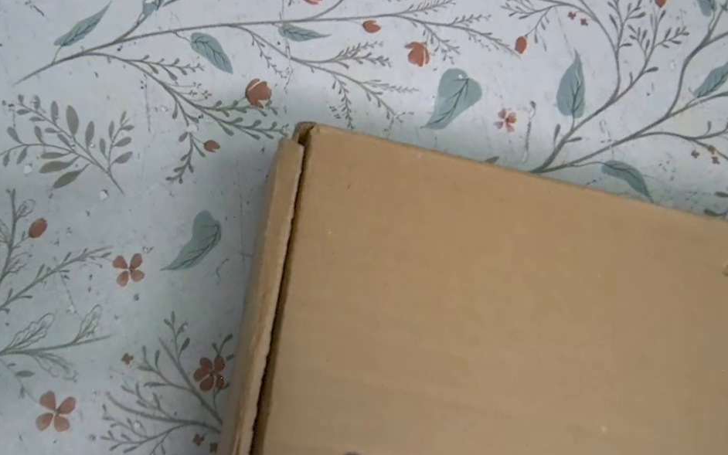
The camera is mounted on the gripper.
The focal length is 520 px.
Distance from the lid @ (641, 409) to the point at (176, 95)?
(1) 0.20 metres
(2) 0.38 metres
1
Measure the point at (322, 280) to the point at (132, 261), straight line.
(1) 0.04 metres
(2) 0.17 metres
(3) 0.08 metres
3
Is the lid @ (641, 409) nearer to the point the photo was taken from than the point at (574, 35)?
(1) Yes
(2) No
1
